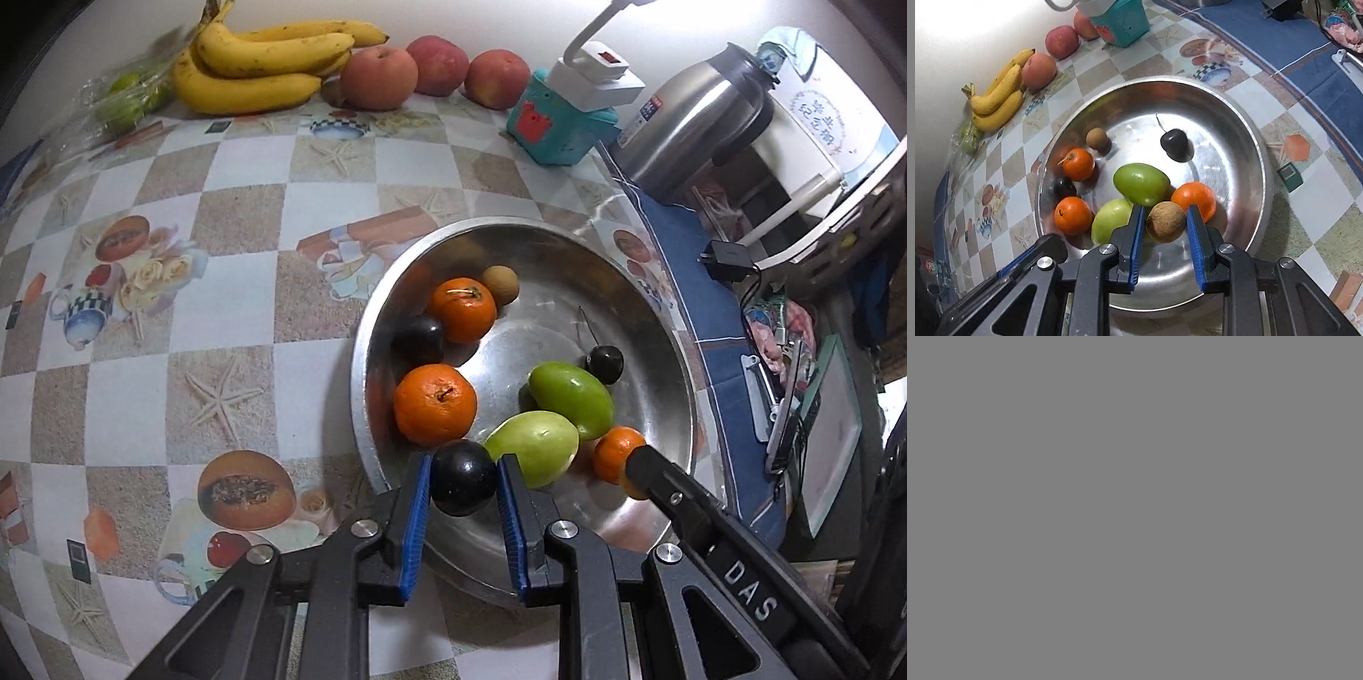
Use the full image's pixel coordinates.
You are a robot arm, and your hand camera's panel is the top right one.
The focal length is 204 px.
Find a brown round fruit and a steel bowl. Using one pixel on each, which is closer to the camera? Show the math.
Brown round fruit: at (1165, 223), depth: about 11.6 cm
Steel bowl: at (1247, 143), depth: about 16.2 cm
Compare the depths: 11.6 < 16.2
Answer: brown round fruit
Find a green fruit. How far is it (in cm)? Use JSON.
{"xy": [1141, 184], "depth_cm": 16.5}
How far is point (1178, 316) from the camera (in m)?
0.14
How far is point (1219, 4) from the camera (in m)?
0.30
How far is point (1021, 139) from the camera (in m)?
0.29
